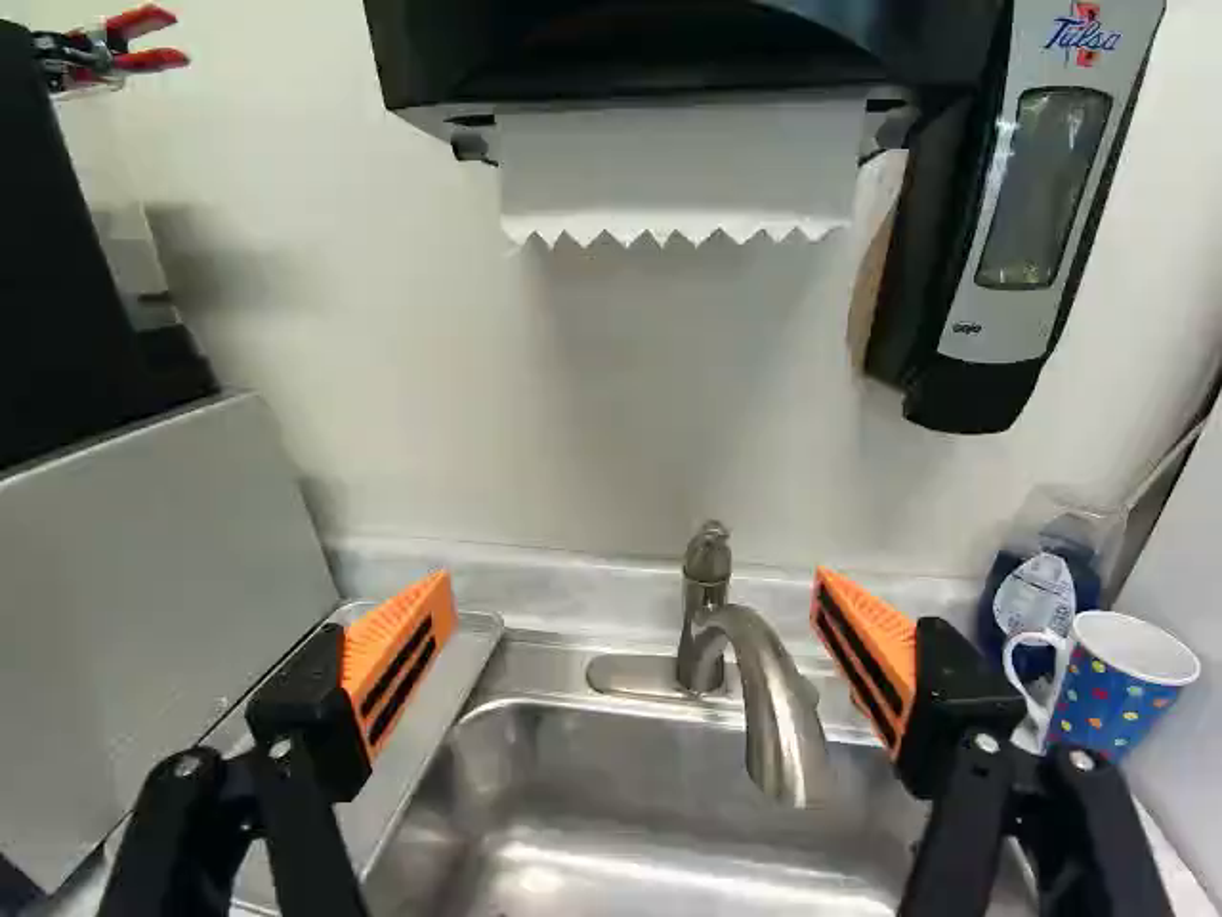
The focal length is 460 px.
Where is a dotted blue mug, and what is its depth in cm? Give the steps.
Location: (1121, 669)
Opposite edges: (1083, 612), (1130, 747)
Size in the image = √((1130 − 1083)² + (747 − 612)²) = 143 px
Real size ≈ 11.7 cm
Distance = focal length × real size / size in the image = 460 × 11.7 / 143 = 37.6 cm
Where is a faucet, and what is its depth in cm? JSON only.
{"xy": [787, 746], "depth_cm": 26.6}
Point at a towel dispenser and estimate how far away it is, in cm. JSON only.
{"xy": [1007, 96], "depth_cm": 28.0}
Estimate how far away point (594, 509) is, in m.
0.57
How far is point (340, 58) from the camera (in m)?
0.40
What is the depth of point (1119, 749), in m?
0.39
